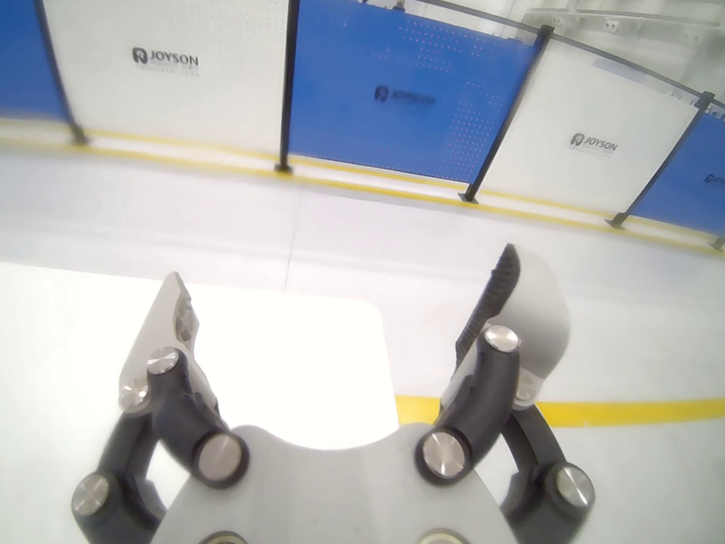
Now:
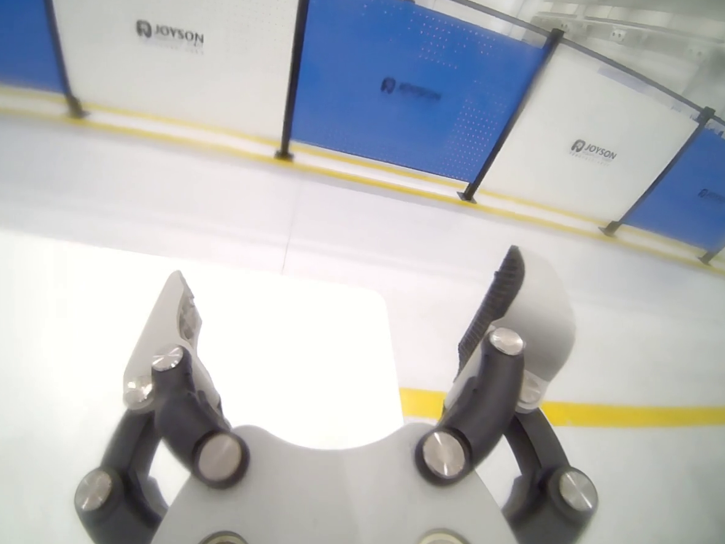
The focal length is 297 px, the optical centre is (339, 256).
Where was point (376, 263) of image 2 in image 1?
[379, 270]
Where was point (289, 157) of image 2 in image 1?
[288, 170]
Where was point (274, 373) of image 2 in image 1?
[269, 392]
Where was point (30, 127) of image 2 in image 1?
[35, 156]
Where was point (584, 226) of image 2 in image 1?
[590, 220]
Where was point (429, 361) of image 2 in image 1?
[437, 367]
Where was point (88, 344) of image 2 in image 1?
[87, 371]
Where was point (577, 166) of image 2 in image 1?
[577, 160]
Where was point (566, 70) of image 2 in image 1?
[560, 65]
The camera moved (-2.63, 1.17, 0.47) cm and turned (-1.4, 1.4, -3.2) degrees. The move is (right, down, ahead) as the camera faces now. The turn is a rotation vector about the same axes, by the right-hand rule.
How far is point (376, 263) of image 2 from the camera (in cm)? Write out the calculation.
Match in image 1: (379, 270)
Lens distortion: small
Corrected for the turn = (379, 270) rotated by (1.4, -1.4, 3.2) degrees = (371, 265)
Shift in x = 371 − 376 = -5 px, too small to triangulate
Depth ≈ 152.6 cm
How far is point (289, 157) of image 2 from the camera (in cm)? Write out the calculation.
Match in image 1: (288, 170)
Lens distortion: small
Corrected for the turn = (288, 170) rotated by (1.4, -1.4, 3.2) degrees = (285, 159)
Shift in x = 285 − 289 = -4 px, too small to triangulate
Depth ≈ 206.9 cm
